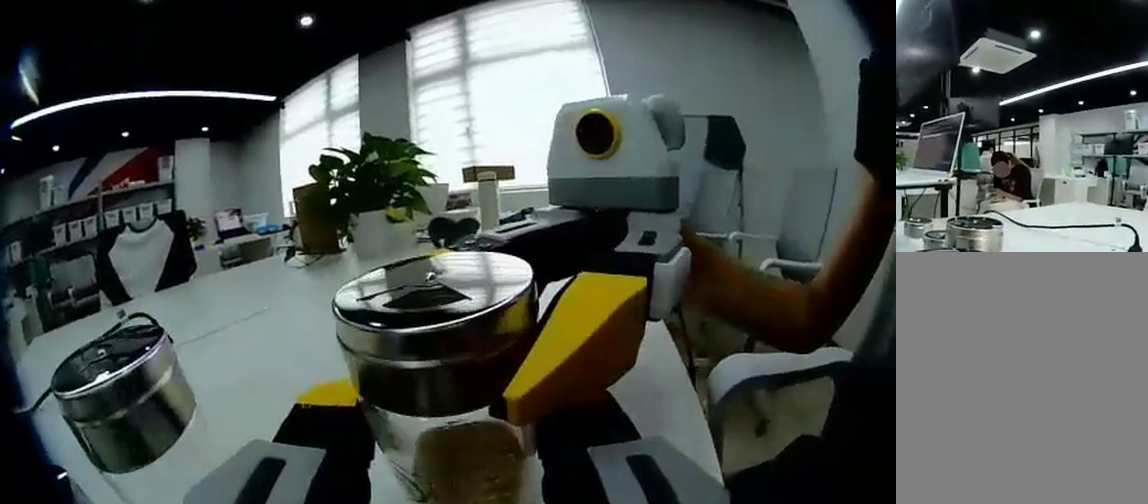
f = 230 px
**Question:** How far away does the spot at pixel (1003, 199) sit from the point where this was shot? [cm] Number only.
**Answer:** 222

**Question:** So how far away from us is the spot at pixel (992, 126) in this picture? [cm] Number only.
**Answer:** 217

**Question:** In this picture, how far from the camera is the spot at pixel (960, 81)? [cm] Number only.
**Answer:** 487

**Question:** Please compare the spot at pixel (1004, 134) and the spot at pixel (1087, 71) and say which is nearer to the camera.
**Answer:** spot at pixel (1087, 71)

